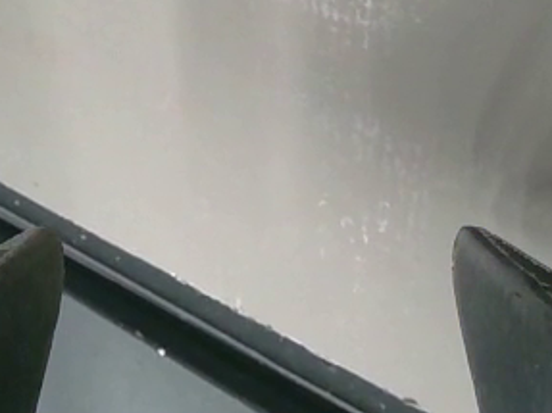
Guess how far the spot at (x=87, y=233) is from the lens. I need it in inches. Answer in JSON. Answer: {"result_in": 10.8}
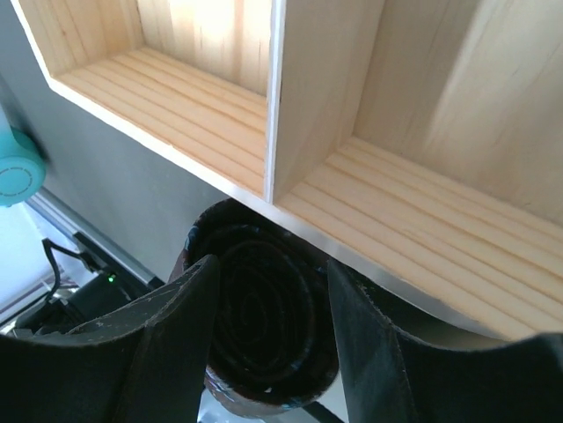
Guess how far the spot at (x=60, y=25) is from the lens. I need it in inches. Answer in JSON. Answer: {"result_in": 5.0}
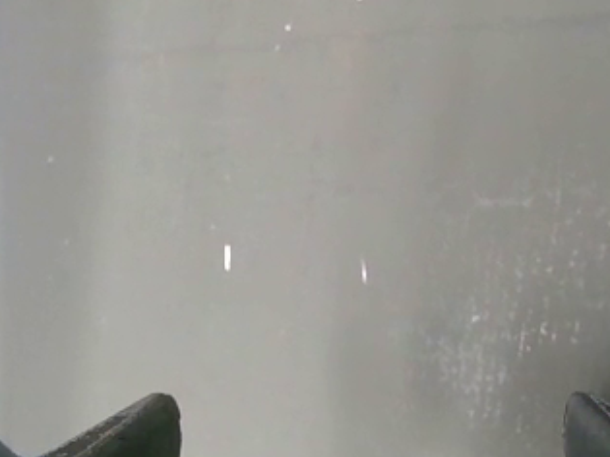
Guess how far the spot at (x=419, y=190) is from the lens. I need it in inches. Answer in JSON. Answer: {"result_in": 7.2}
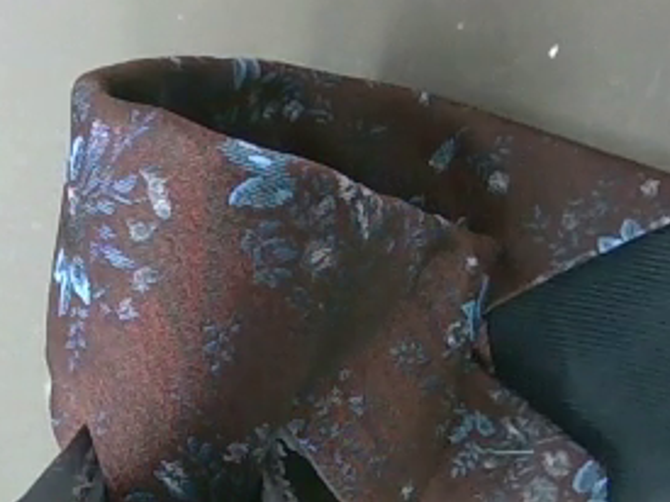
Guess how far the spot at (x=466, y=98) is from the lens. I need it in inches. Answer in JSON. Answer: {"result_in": 7.6}
